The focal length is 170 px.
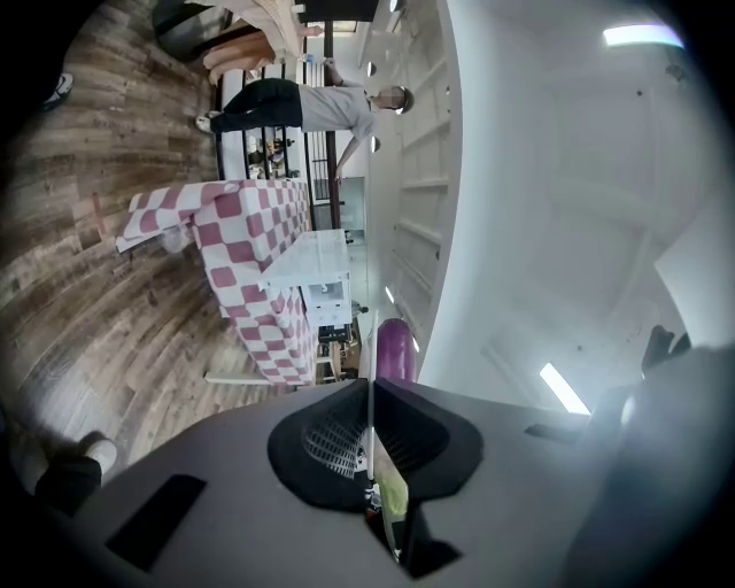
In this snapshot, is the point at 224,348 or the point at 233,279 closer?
the point at 233,279

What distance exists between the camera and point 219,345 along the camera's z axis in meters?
1.024

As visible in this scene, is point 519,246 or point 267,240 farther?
point 519,246

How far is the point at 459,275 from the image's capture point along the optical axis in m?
1.978

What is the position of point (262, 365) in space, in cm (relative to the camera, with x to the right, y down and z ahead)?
(-50.2, 34.8, 71.7)

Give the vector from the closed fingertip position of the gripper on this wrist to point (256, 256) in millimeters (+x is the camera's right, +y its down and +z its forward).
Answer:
(-331, -160, 339)

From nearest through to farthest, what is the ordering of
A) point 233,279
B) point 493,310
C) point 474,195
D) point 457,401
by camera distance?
1. point 457,401
2. point 233,279
3. point 474,195
4. point 493,310

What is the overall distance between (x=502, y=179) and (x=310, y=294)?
2168 millimetres

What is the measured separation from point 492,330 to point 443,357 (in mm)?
984

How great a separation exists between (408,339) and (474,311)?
2.681 meters

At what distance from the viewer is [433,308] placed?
2.331m

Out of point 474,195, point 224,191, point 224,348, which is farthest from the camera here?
point 474,195

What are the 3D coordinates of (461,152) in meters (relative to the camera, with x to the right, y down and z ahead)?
(0.890, -1.346, 1.257)

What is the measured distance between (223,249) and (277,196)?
0.302 m

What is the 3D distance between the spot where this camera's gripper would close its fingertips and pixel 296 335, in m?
0.702

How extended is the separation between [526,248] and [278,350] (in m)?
2.821

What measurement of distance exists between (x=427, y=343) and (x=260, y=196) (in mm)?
2778

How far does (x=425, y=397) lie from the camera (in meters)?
0.072

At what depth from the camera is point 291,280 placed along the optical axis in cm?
43.3

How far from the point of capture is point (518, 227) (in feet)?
5.356

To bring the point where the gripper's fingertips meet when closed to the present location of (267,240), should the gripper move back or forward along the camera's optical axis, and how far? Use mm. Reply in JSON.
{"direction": "forward", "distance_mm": 383}

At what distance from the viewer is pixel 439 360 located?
2919 mm

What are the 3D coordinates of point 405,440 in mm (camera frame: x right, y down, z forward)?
(19, 74, 70)

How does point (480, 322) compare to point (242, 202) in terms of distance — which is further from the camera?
point (480, 322)

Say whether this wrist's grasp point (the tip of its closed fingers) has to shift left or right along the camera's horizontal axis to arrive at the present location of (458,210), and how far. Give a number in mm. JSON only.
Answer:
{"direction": "right", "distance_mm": 931}

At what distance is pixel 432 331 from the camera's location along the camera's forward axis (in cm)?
246.8

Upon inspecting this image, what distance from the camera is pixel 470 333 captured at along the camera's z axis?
2.597 metres
